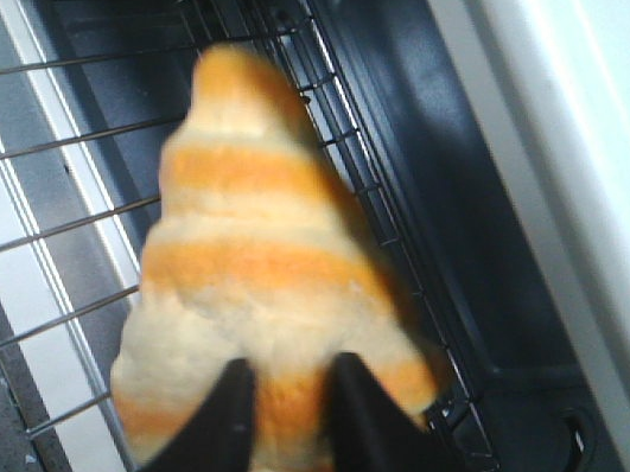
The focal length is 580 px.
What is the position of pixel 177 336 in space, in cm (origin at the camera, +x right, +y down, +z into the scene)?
(-3.1, 2.2, 12.8)

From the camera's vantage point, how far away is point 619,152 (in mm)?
95

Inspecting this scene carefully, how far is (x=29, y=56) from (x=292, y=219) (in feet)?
0.43

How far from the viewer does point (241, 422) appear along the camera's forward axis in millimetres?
99

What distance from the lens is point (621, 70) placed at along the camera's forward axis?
0.325 ft

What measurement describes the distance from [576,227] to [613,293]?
13 mm

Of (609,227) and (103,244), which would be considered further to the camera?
(103,244)

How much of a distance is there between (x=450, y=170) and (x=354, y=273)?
189mm

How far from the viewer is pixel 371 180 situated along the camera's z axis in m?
0.31

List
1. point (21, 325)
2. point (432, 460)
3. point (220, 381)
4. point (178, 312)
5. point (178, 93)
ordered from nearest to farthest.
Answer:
point (432, 460)
point (220, 381)
point (178, 312)
point (21, 325)
point (178, 93)

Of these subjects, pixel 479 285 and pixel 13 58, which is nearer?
pixel 13 58

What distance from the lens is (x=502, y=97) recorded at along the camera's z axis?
0.10 meters

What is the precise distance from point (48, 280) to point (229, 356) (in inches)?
3.69

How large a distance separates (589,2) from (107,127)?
0.17 metres

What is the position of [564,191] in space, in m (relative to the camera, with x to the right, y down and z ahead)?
(0.041, -0.007, 0.098)

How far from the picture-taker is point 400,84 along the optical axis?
0.30m

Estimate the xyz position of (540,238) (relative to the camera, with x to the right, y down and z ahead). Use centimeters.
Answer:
(3.9, 0.1, 10.3)

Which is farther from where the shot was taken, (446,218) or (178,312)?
(446,218)

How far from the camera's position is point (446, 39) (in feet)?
0.33

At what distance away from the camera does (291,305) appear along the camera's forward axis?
125 mm

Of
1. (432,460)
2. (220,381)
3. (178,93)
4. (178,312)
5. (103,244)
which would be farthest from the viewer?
(178,93)

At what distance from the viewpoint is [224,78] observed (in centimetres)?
15.0

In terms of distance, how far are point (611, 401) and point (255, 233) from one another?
0.08 metres
